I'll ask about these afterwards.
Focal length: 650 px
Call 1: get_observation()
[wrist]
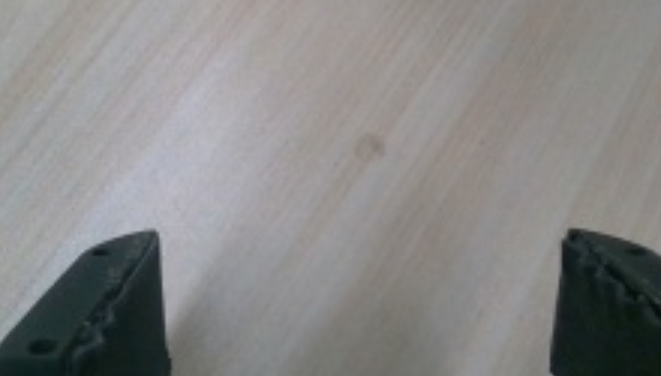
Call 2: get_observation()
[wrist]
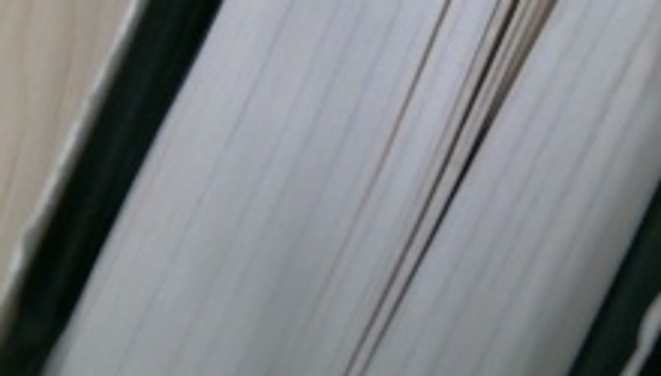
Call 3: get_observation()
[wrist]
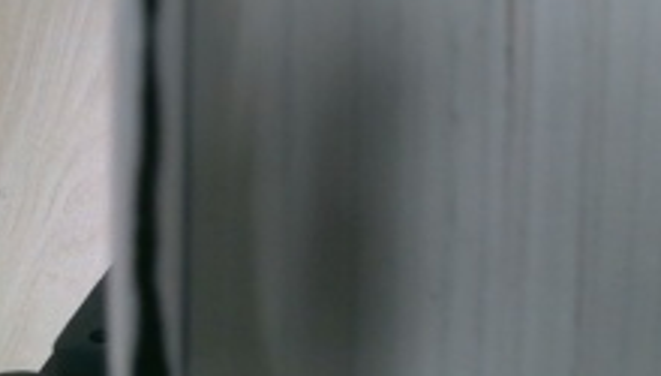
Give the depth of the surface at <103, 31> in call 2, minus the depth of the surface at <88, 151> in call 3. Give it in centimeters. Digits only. 5.7
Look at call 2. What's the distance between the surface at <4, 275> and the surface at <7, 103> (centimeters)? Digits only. 7.6
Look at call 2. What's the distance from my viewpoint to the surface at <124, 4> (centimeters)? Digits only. 29.4
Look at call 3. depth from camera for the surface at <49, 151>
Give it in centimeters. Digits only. 23.2
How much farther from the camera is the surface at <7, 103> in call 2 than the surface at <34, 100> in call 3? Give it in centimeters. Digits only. 4.9
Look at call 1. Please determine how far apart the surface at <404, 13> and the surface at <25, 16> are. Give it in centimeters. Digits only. 8.2
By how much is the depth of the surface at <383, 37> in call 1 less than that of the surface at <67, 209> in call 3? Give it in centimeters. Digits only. 8.4
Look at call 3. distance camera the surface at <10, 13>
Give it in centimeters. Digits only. 23.2
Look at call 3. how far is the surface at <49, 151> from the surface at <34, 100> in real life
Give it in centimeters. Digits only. 1.9
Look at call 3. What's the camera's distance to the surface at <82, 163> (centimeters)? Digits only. 23.3
